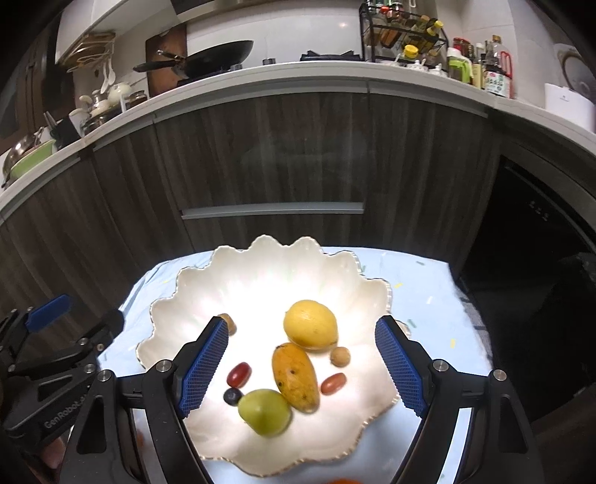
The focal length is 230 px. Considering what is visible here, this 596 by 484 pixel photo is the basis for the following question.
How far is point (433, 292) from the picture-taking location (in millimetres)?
296

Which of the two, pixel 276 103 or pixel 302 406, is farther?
pixel 276 103

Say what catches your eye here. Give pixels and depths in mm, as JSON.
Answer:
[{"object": "scalloped white bowl", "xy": [261, 268], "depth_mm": 316}]

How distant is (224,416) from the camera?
189 mm

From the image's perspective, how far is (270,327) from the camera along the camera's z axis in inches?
11.08

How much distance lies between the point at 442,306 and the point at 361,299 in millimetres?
131

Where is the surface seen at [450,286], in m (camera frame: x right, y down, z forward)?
(0.224, 0.045, 0.293)

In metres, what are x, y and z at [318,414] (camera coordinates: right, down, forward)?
(0.017, 0.159, 0.193)

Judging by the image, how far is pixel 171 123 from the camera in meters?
0.48

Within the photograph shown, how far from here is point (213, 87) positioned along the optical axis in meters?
0.41

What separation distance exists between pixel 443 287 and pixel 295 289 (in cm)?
22.1

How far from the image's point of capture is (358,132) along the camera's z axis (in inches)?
19.34

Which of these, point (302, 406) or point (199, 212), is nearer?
point (302, 406)

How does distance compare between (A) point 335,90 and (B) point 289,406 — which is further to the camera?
(A) point 335,90

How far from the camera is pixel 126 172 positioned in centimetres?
57.7

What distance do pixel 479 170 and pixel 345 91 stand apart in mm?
446

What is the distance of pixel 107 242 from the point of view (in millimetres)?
687

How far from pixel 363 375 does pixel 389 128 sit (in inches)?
20.99
